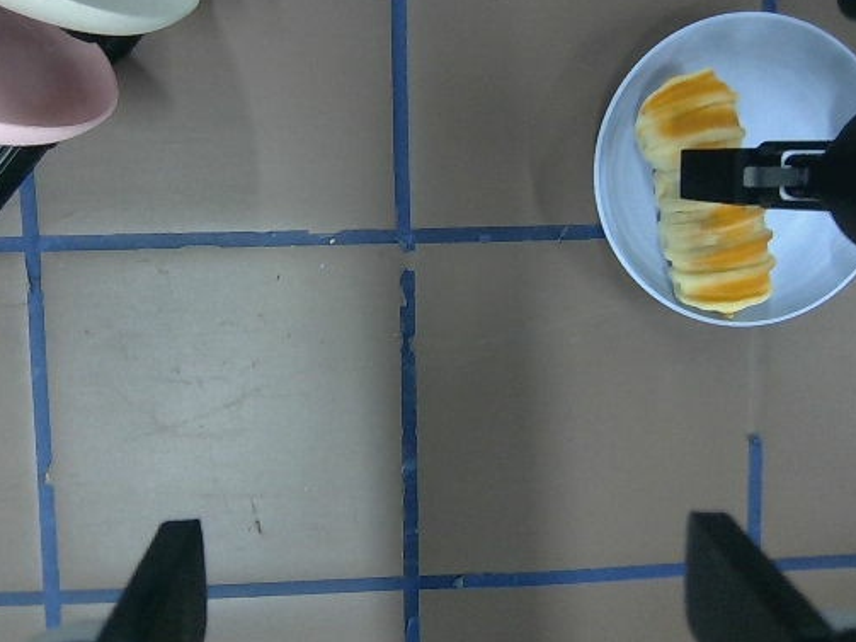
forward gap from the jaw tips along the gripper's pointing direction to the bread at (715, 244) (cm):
33
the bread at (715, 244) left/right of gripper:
right
